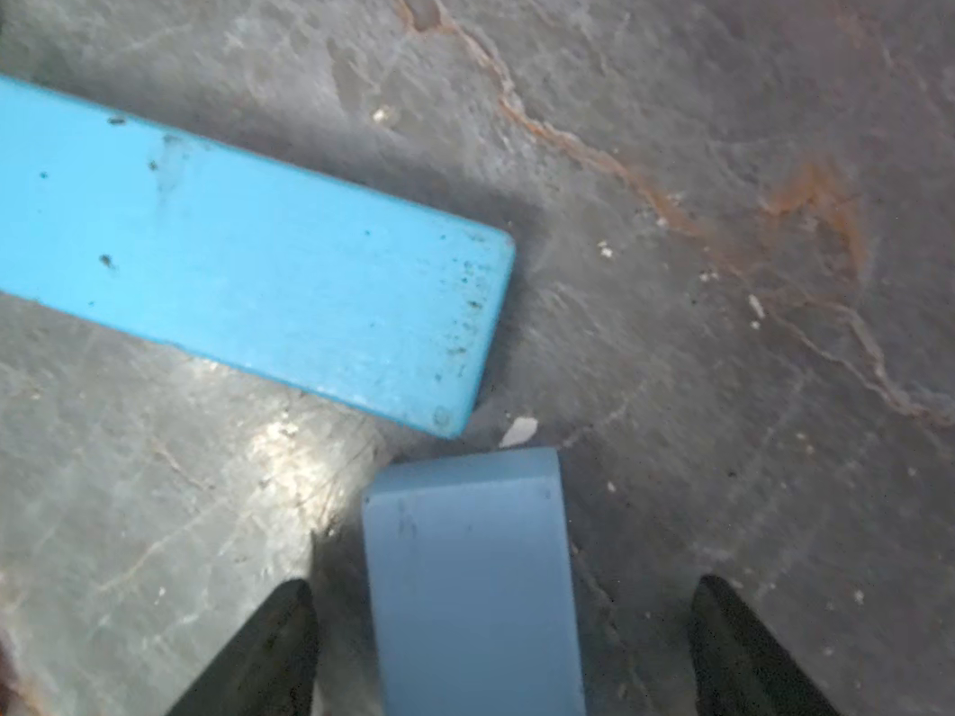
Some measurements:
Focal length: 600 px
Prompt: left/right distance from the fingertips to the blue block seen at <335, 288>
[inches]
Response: 1.0 inches left

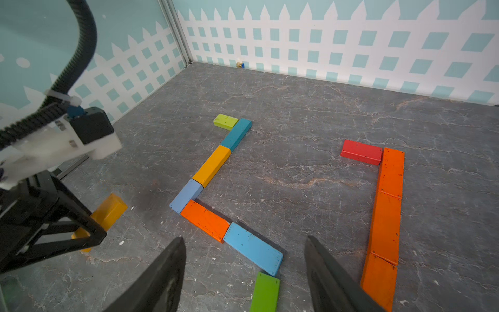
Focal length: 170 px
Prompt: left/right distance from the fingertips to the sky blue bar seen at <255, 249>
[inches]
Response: 0.5 inches right

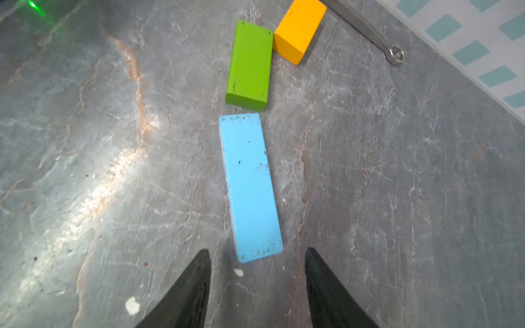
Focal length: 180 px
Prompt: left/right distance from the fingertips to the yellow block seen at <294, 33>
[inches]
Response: 1.1 inches right

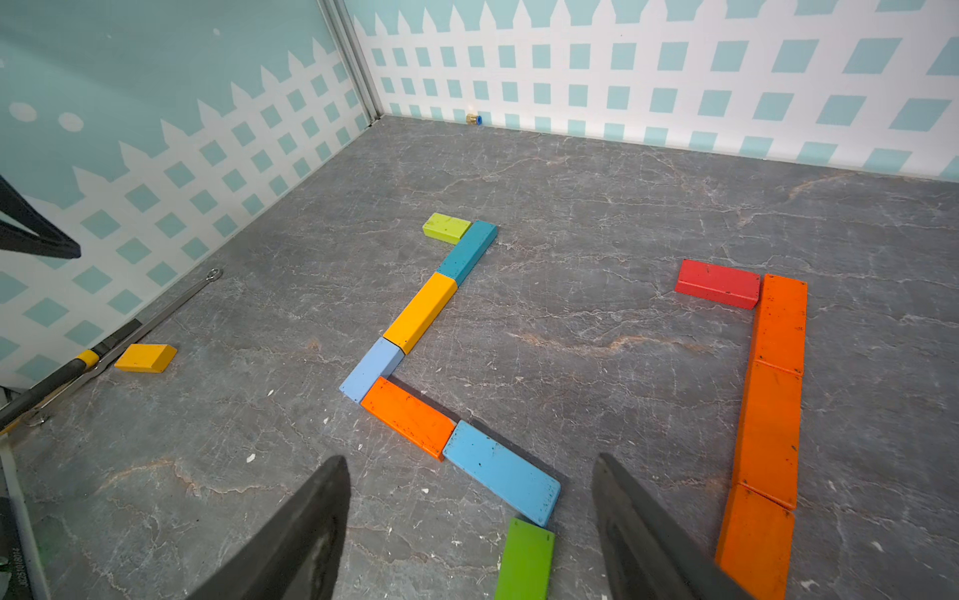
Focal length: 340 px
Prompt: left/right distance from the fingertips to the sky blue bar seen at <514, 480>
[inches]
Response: 1.2 inches right

